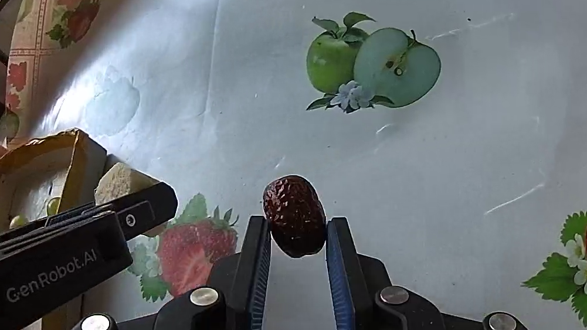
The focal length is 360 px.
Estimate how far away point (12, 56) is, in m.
0.364
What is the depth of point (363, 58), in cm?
23.5
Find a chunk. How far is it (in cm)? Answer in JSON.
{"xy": [116, 181], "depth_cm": 16.0}
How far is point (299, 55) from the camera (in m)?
0.256
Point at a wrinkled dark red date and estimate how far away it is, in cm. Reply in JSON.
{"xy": [294, 215], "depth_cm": 12.6}
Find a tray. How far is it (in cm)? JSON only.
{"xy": [22, 163], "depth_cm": 31.4}
